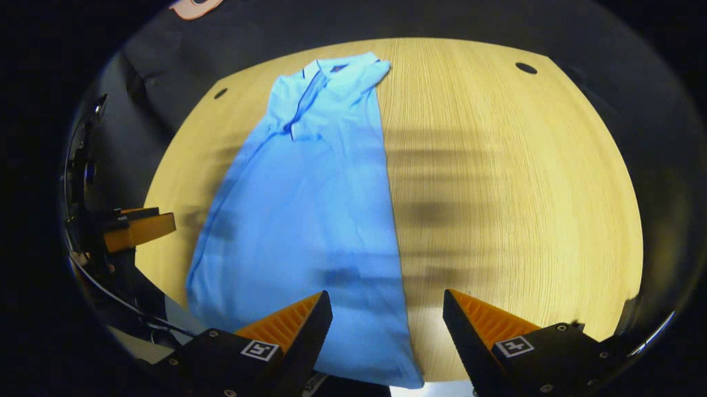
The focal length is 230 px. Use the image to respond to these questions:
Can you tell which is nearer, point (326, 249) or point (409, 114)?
point (326, 249)

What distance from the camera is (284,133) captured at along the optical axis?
33.2 centimetres

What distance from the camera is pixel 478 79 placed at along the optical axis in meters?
0.295

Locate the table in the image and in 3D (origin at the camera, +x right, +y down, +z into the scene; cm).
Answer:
[511, 196], at (17.8, -0.3, 20.3)

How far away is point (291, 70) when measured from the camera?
44.9cm

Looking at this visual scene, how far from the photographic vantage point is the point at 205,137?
43.1 cm

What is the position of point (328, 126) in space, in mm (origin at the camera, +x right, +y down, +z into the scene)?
(-39, -122, 310)

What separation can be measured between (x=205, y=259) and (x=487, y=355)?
35.5 cm

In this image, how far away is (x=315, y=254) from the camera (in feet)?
0.766

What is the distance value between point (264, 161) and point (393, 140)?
0.643 ft

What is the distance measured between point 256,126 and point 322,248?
303mm

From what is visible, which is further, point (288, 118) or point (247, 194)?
point (288, 118)

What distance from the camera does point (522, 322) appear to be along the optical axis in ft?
0.233

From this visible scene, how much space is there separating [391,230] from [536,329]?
175mm

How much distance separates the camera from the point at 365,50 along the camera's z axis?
16.26 inches

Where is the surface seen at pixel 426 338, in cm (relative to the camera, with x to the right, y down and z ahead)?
(6.8, 16.0, 16.9)

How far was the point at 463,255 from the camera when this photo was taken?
0.638 feet

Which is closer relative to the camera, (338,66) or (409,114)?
(409,114)
